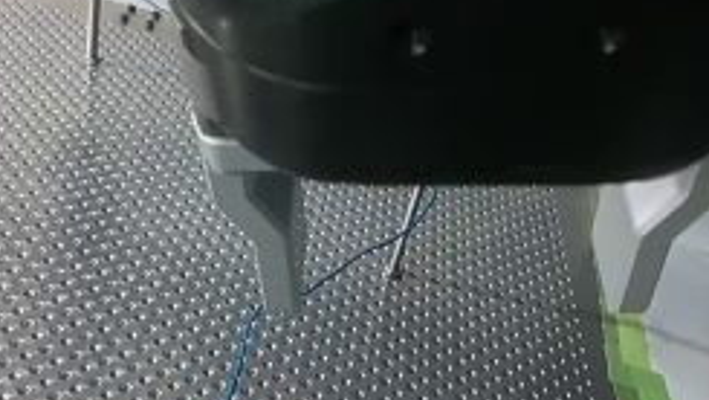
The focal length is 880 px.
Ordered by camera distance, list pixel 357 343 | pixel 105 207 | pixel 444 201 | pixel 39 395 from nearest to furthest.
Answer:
pixel 39 395 → pixel 357 343 → pixel 105 207 → pixel 444 201

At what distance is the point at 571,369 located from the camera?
719 millimetres

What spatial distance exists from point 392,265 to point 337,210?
96 millimetres

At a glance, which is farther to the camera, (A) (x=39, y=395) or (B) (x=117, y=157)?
(B) (x=117, y=157)

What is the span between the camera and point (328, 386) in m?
0.64

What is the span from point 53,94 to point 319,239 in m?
0.31

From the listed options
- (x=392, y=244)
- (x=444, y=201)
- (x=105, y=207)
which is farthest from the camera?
(x=444, y=201)

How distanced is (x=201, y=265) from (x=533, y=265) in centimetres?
31.8

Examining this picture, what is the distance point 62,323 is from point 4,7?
51.4 centimetres

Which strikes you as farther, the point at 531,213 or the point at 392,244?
the point at 531,213

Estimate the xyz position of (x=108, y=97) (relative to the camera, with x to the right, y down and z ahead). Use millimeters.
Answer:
(-247, -103, 907)

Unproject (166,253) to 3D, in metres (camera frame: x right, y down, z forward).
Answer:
(-0.154, 0.044, 0.723)

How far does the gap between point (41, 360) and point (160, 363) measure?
7.8 cm

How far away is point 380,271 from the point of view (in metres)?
0.77

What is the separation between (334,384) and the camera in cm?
64.5

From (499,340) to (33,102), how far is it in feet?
1.62

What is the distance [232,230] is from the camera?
30.36 inches

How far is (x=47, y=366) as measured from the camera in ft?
1.96

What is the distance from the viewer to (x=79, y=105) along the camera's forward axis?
34.65 inches

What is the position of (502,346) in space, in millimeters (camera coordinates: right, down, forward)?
(124, 122, 725)

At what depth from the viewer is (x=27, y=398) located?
57.1cm

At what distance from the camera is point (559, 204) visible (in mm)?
945

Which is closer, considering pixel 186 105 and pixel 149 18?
pixel 186 105
